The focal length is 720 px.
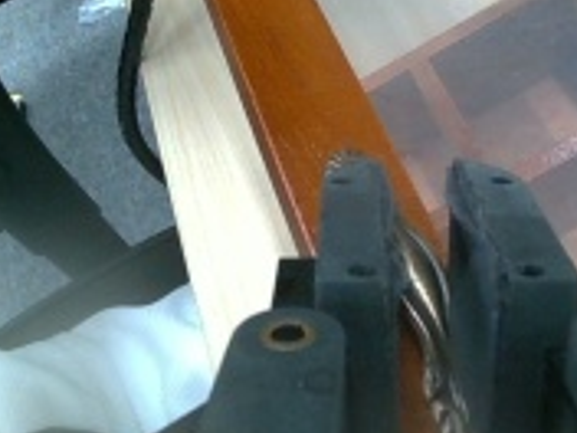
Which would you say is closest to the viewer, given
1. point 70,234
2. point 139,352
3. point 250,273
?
point 250,273

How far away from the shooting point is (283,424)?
60mm

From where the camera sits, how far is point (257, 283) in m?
0.309

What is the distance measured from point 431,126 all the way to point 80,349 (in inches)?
12.53

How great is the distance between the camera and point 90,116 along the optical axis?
1734mm

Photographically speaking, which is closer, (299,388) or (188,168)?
(299,388)

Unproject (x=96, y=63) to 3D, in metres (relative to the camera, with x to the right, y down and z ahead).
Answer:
(-0.475, -0.383, 1.813)

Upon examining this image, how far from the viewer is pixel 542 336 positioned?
7.7cm

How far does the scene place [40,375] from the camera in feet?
1.313

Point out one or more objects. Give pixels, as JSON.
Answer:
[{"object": "small metal handle", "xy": [431, 316]}]

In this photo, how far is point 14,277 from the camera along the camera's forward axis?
5.282 feet

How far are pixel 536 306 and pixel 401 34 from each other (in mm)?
129

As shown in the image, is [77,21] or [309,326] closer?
[309,326]

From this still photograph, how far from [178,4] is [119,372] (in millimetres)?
212

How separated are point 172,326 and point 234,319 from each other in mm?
115

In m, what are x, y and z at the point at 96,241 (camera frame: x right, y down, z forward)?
(-0.154, 0.019, 0.597)

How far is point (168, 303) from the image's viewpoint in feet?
1.395

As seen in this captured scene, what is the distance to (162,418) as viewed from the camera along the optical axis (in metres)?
0.389
